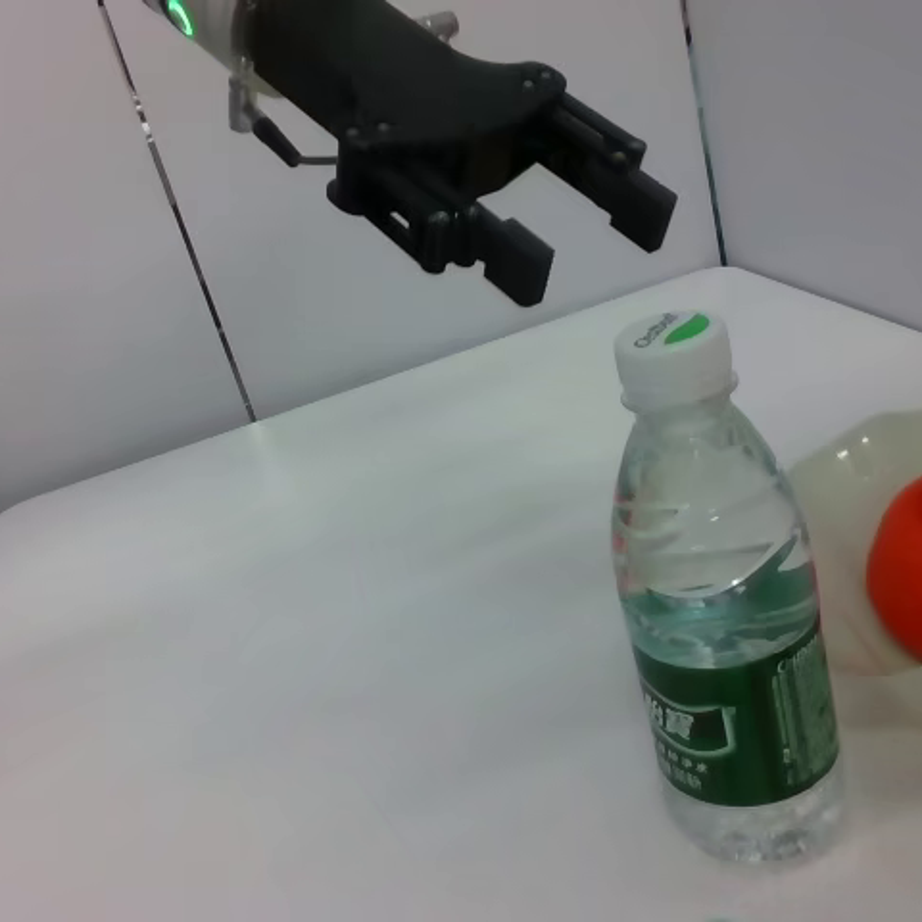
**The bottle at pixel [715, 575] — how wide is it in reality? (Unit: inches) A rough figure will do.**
2

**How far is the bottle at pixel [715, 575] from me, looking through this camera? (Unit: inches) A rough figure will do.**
13

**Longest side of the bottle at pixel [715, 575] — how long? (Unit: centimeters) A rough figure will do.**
18

